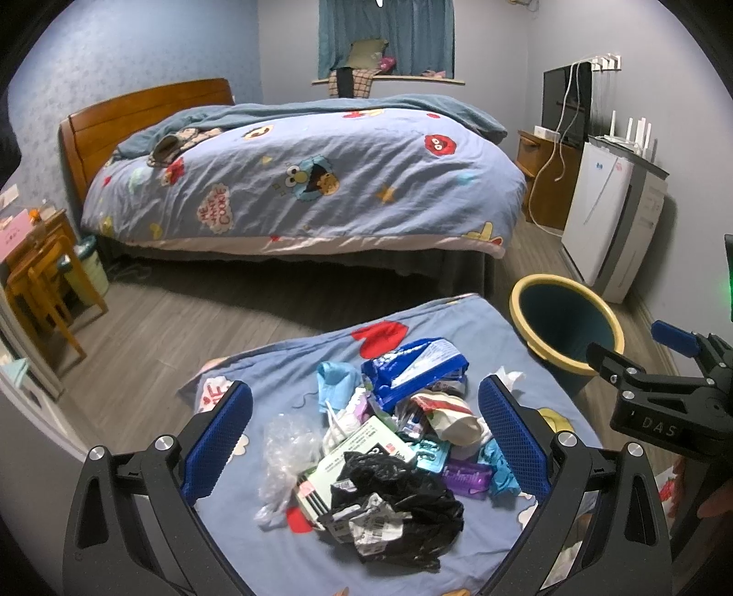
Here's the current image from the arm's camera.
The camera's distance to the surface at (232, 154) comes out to 27.0 inches.
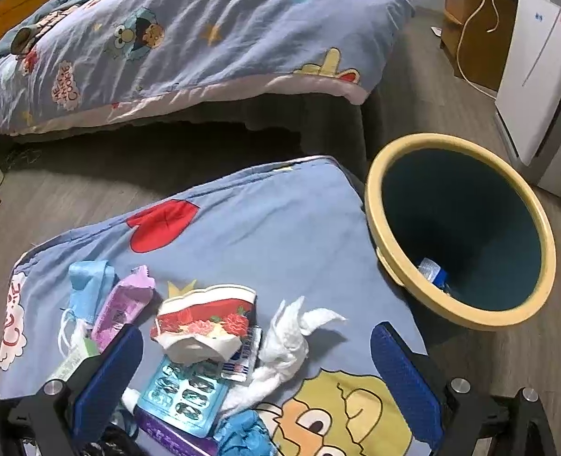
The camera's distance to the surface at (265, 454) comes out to 6.5 inches.
